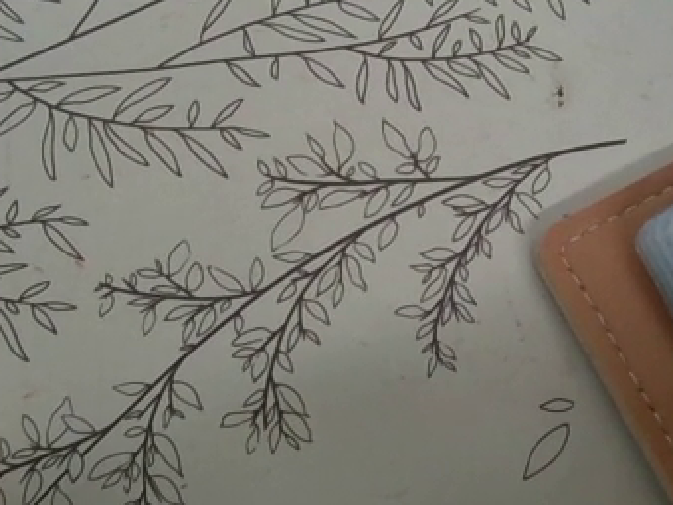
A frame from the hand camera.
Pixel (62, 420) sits 107mm from the camera.
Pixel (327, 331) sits 109mm from the camera.
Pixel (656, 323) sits 107mm from the camera.
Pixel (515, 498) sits 106mm from the camera.
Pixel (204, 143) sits 112mm from the camera.
